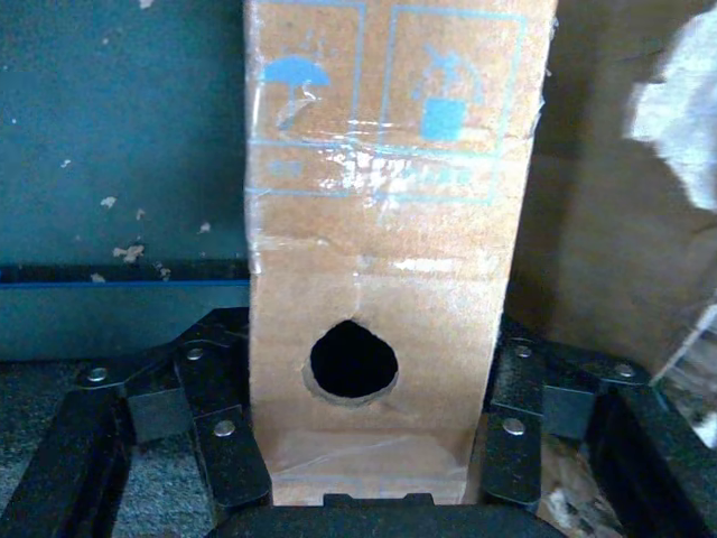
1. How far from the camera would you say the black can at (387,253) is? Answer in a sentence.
The camera can't see the black can from here.
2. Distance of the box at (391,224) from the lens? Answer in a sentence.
The depth is 0.098 m.
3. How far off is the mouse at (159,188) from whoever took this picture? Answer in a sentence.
I can't see the mouse here.
